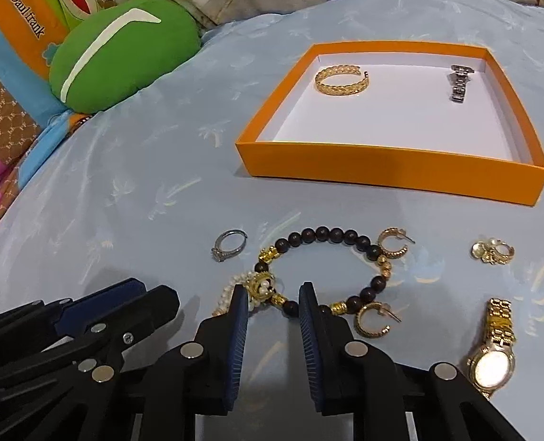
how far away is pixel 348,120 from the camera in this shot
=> That's 23.6 centimeters.
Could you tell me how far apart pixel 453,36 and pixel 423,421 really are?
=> Roughly 43.0 centimeters in a straight line.
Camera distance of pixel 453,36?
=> About 28.3 centimeters.
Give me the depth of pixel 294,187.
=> Approximately 20.2 centimeters.
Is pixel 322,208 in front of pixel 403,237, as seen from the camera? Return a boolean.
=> False
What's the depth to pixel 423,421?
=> Somewhere near 5.3 centimeters.
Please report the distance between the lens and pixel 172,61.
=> That's 51.5 centimeters.
